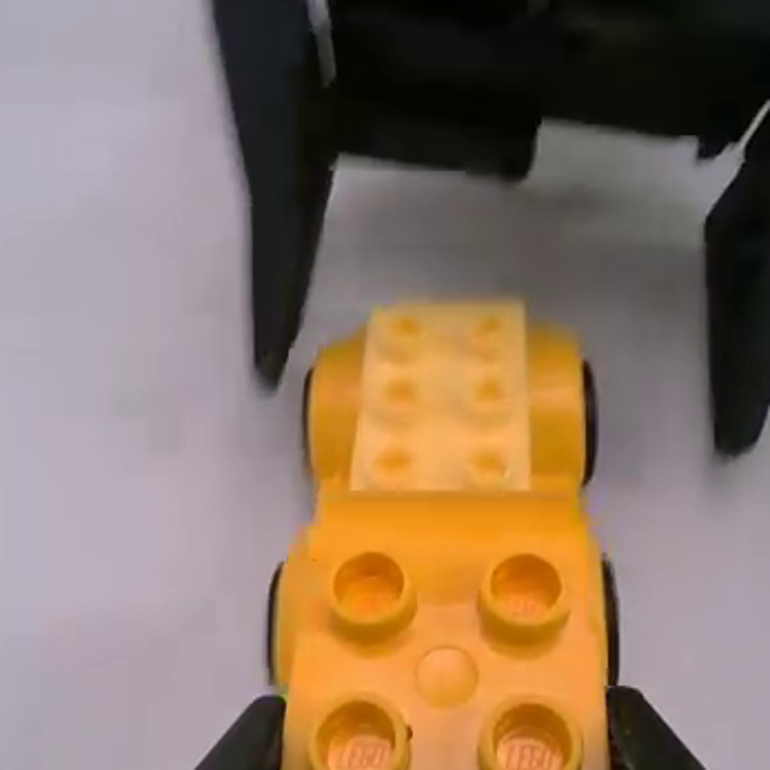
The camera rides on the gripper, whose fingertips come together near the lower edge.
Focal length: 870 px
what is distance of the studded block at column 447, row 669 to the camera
0.09 m.

